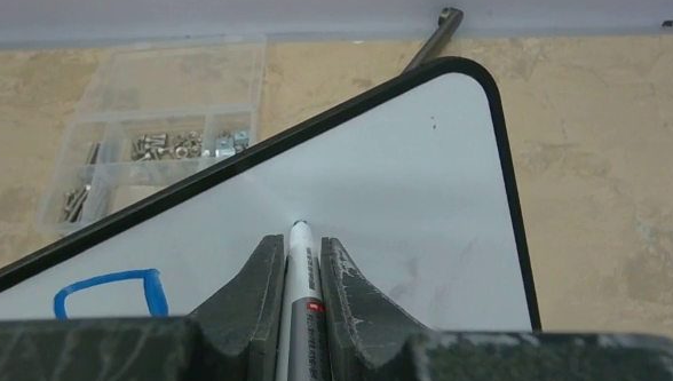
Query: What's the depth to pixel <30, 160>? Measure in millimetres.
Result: About 520mm.
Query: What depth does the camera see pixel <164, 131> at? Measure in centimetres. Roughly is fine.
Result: Around 53cm.
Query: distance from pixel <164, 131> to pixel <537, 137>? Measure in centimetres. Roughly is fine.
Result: The distance is about 39cm.
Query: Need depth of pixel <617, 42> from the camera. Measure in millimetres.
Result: The depth is 572mm.
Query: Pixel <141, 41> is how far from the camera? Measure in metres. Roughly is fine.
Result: 0.62m, roughly.
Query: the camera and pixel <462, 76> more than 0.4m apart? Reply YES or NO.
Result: NO.
